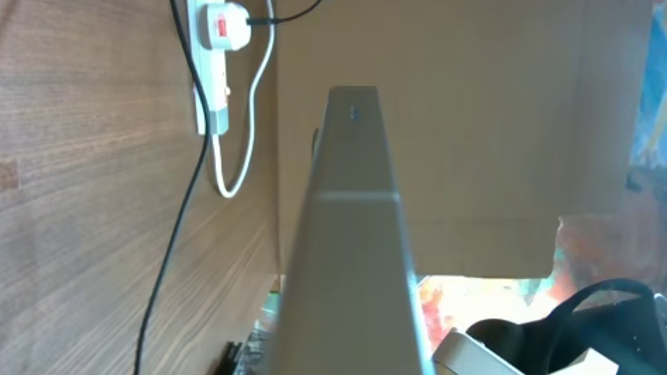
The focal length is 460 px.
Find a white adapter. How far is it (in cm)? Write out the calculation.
Position in the image: (217, 17)
Opposite edges: (190, 41), (250, 37)
Span in pixels = √((250 − 190)² + (41 − 37)²) = 60 px
Physical span ≈ 6.5 cm
Depth = focal length × physical span ÷ span in pixels = 460 × 6.5 ÷ 60 = 49.8 cm
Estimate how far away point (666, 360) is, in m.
0.187
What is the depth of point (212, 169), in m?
0.588
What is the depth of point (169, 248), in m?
0.463
